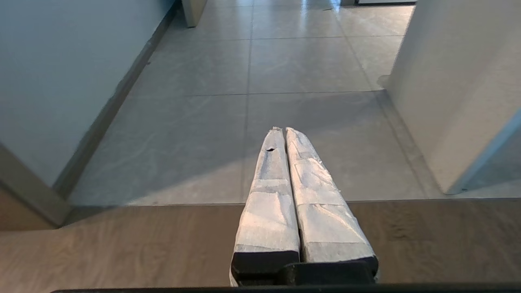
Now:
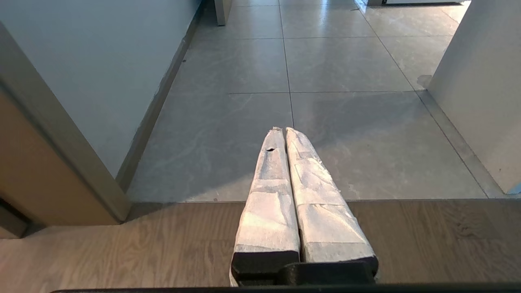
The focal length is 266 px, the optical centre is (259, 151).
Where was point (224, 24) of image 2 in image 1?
[194, 26]
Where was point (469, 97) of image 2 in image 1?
[417, 97]
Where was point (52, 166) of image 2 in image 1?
out of view
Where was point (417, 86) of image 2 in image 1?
[376, 86]
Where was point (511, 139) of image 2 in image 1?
[448, 140]
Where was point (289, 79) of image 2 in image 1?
[250, 81]
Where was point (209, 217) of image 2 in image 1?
[147, 221]
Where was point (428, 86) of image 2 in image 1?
[386, 86]
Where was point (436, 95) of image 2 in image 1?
[392, 94]
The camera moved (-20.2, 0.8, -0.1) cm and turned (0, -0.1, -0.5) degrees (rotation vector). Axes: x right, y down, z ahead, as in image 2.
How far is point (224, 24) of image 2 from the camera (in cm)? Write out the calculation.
Match in image 1: (194, 26)
Lens distortion: small
Without the rotation = (194, 26) rotated by (0, 0.1, 0.5) degrees = (196, 25)
Parallax in x = 196 - 224 = -28 px
Pixels from centre = 196 - 259 = -63 px
Depth = (focal length * move right - pixels from centre * move ahead) / parallax = (266 * (-20.2) - (-63) * (-0.1)) / (-28) = (-5373.2 - 6.3) / (-28) = -5379.5 / (-28) = 192.1 cm
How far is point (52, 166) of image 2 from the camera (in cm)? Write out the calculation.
Match in image 1: out of view, so can't triangulate
Depth ~ 63.0 cm
